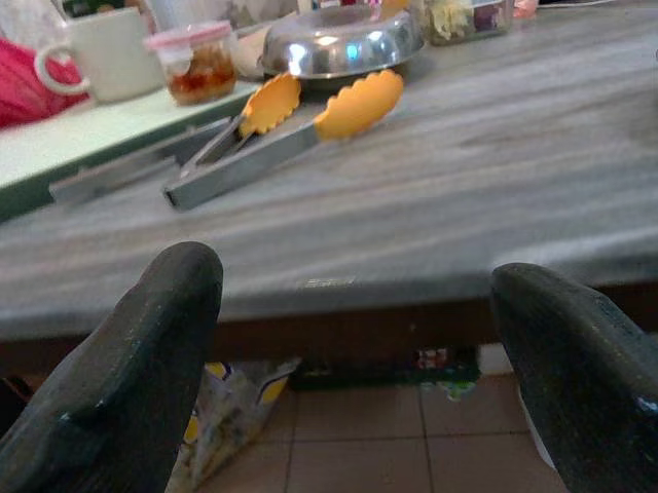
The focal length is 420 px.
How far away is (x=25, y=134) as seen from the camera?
16.47 inches

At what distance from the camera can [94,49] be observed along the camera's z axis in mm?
433

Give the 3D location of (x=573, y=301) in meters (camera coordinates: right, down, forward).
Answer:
(0.044, 0.010, 0.076)

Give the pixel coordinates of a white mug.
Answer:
(98, 50)

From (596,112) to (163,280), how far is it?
0.30 meters

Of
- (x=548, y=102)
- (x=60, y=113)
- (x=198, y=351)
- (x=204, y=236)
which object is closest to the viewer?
(x=198, y=351)

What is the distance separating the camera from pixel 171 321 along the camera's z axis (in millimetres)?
71

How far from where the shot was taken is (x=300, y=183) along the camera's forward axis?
268 mm

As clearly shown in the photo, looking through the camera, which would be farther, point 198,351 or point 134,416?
point 198,351

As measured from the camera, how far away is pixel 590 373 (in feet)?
0.22

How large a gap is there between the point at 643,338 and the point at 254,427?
93.0cm

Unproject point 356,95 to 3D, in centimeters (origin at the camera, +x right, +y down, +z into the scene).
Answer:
(1.7, -10.9, 30.2)

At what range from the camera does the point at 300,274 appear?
0.640 ft

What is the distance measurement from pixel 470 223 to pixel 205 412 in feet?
2.43

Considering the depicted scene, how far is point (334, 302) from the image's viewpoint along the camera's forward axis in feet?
0.62

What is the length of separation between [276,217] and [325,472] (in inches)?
29.63

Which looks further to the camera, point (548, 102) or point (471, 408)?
point (471, 408)

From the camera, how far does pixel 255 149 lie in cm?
27.7
